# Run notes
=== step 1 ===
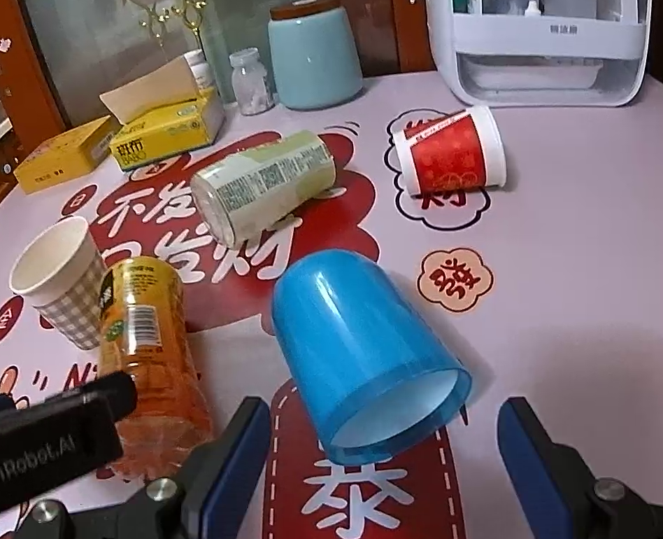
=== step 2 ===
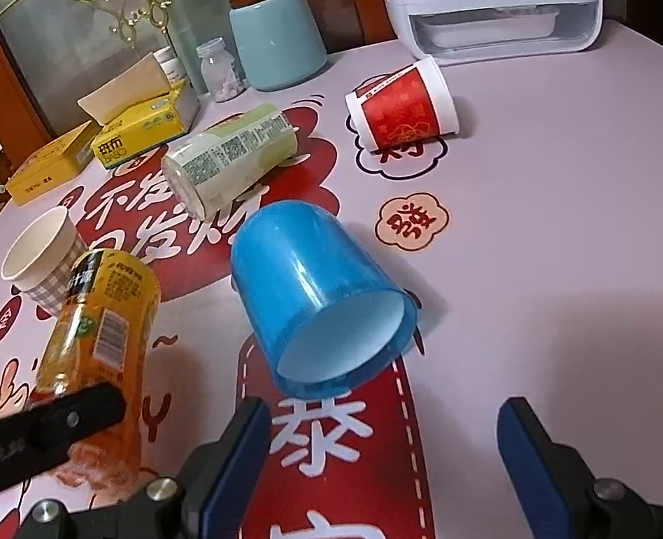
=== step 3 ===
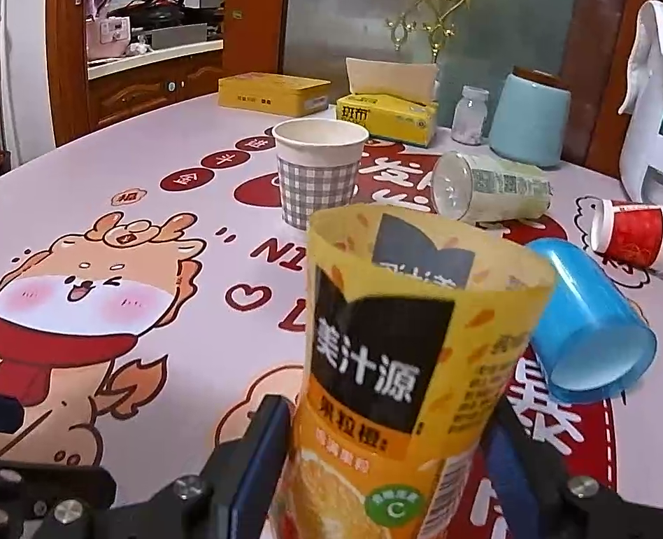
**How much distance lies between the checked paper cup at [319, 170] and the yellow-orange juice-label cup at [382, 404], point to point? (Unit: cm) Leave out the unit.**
23.6

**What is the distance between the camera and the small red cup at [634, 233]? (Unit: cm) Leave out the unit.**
32.0

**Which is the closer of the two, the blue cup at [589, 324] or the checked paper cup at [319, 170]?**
blue cup

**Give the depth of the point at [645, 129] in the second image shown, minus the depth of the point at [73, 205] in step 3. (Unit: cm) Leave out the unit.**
-9.7

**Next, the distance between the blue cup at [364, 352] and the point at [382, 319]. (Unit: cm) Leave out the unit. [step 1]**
1.9

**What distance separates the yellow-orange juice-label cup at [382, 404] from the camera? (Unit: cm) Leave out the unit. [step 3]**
8.4

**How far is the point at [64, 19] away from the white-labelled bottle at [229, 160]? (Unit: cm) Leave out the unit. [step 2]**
55.3

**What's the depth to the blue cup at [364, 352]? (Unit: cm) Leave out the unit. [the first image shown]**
17.2

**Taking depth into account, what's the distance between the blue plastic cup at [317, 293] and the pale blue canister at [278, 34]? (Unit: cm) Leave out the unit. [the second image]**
42.3

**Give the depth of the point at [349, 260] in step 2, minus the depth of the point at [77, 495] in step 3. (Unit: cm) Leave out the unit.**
8.3

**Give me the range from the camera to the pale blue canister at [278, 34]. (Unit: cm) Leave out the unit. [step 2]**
47.0

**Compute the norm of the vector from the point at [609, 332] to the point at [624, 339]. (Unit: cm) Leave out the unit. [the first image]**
1.1

